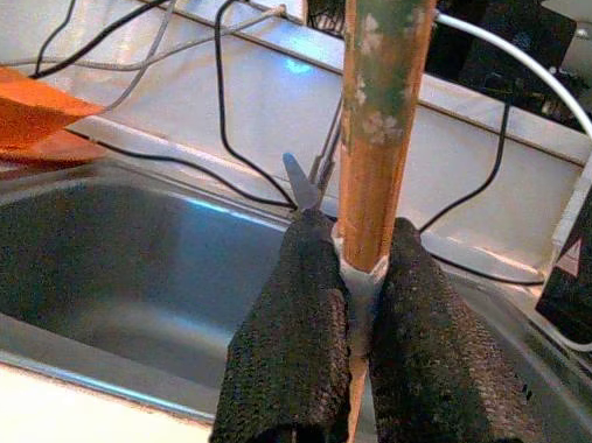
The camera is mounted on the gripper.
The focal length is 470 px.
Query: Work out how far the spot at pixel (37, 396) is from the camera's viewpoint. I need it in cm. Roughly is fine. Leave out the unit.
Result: 16
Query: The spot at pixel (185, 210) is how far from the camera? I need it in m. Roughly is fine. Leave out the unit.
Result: 0.55
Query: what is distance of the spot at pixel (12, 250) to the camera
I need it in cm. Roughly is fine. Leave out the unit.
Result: 37
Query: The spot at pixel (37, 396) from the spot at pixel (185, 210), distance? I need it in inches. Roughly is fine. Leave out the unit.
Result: 15
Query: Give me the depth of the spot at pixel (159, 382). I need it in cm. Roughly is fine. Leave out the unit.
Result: 19
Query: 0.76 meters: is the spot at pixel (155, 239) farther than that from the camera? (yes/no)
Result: no
